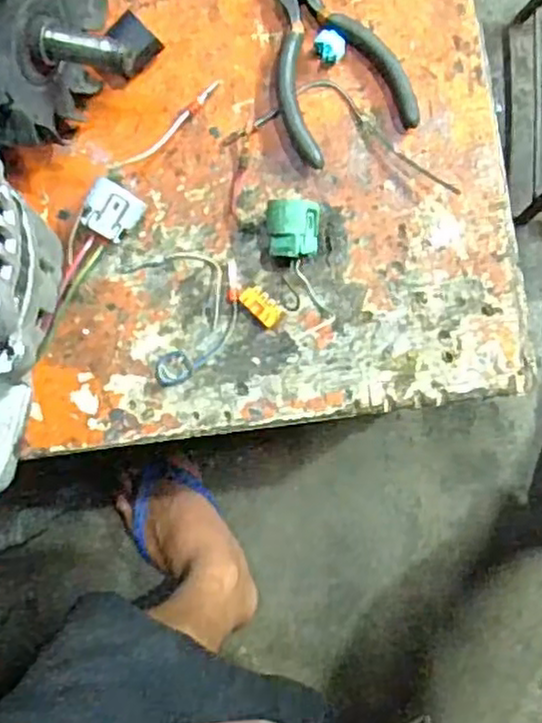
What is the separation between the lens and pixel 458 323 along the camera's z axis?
35.7 centimetres

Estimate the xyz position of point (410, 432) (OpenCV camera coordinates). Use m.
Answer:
(0.163, 0.081, 0.835)

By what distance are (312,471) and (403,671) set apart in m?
0.251

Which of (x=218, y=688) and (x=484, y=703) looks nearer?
(x=218, y=688)

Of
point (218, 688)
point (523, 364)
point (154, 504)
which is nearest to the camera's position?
point (523, 364)

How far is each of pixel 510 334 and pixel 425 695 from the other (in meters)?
0.644

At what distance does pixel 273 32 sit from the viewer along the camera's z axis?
37.4cm

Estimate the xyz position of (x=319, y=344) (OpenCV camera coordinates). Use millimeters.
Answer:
(26, -9, 369)

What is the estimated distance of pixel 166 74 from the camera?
0.384 meters

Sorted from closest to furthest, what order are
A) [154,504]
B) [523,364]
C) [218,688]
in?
[523,364] < [218,688] < [154,504]

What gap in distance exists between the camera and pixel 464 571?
0.834m

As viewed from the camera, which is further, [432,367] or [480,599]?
[480,599]

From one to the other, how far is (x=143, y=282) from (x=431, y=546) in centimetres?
57.3

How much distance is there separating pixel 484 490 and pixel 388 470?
112 millimetres

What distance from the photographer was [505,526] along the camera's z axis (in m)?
0.828

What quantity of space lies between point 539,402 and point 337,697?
414mm

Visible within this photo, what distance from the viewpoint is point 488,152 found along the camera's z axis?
354mm

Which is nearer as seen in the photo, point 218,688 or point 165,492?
point 218,688

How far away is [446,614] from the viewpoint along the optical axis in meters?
0.842

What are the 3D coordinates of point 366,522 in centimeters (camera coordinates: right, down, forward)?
(11.2, 18.4, 84.6)

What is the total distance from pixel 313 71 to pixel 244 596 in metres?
0.582

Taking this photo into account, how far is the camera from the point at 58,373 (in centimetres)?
39.2

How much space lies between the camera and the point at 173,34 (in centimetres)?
38.3
